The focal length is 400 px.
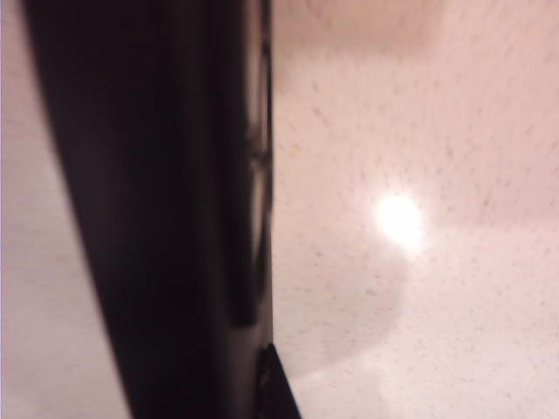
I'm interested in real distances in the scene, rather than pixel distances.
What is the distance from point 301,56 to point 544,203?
0.092 m

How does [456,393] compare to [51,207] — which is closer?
[51,207]

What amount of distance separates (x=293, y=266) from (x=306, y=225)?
0.059 ft

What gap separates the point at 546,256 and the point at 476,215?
0.109 ft

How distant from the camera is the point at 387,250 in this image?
0.139 metres

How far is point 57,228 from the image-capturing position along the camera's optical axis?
134 millimetres

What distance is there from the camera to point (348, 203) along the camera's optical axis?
0.130 meters

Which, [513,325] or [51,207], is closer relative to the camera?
[51,207]

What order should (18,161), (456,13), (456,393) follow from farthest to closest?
(456,393), (18,161), (456,13)

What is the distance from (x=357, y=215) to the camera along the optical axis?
13.2 centimetres

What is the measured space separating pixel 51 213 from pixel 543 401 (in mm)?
219

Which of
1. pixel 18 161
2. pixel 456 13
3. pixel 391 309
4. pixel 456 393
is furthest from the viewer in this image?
pixel 456 393

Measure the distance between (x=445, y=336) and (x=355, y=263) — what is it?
5.3 centimetres

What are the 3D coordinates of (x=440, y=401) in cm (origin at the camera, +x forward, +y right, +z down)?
(17.9, 7.0, 8.6)

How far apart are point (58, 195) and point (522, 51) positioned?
14.3 centimetres

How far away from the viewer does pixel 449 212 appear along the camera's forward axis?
132 millimetres

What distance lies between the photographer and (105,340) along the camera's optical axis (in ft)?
0.521

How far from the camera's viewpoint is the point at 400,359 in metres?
0.166

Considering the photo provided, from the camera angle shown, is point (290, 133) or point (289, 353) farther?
point (289, 353)

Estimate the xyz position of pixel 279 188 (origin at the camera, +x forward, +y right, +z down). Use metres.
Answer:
(0.127, -0.001, -0.006)

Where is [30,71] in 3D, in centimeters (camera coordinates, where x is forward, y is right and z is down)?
(10.8, -6.9, -3.7)

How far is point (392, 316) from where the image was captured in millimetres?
154

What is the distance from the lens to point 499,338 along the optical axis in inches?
6.31
